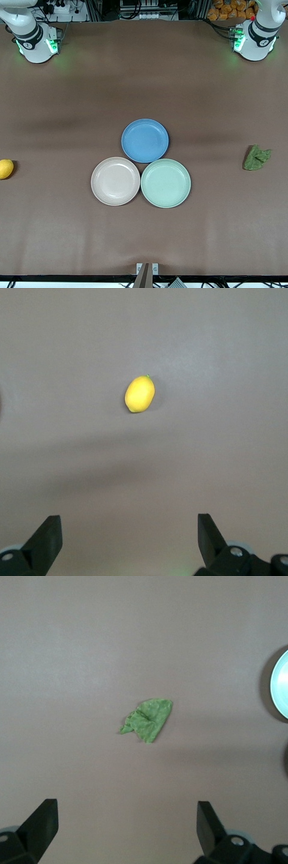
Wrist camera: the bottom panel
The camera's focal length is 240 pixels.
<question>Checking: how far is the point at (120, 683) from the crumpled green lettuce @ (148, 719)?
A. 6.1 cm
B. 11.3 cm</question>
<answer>B</answer>
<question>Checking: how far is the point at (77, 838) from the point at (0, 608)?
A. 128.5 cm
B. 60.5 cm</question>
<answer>B</answer>
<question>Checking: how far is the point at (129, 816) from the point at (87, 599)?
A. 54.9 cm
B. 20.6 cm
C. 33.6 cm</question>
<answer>A</answer>
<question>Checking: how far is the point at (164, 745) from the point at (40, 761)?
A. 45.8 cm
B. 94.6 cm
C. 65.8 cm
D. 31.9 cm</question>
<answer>D</answer>
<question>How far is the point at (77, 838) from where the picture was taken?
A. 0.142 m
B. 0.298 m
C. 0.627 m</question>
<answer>C</answer>
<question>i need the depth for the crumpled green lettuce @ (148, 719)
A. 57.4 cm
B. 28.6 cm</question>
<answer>A</answer>
